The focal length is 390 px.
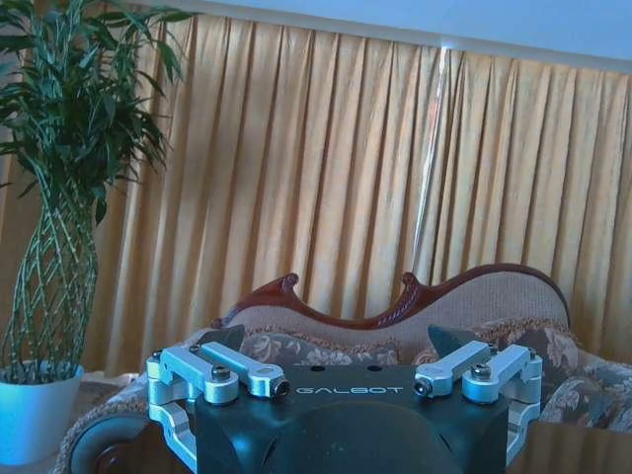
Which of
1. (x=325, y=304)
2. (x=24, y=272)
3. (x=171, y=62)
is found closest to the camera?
(x=24, y=272)

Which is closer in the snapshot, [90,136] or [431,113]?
[90,136]

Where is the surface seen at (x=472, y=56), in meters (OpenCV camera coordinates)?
(0.978, -1.169, 2.433)

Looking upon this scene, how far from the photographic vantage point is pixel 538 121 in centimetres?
244.7

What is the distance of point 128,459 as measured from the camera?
43.9 centimetres

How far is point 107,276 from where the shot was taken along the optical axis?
7.661 feet

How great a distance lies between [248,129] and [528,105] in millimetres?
1774

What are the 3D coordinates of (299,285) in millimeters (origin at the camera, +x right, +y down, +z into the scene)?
(-107, 265, 2367)

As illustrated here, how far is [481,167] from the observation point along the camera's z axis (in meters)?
2.44

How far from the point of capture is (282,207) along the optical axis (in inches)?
94.10

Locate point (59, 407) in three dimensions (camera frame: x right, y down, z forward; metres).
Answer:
(-1.121, 0.719, 1.679)

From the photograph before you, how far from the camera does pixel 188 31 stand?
7.772 ft

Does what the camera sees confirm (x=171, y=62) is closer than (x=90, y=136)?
No

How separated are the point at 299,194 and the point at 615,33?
1.81m

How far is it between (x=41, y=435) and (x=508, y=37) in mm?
2948

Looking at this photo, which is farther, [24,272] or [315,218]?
[315,218]

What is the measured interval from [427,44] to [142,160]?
6.174 ft

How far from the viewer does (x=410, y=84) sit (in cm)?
239.7

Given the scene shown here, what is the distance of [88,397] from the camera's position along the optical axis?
2.19m

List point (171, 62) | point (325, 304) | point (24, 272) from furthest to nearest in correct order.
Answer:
1. point (325, 304)
2. point (171, 62)
3. point (24, 272)

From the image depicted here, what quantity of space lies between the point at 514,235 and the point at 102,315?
8.512 feet

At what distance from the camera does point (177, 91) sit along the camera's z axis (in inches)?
93.13

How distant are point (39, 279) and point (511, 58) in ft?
9.36
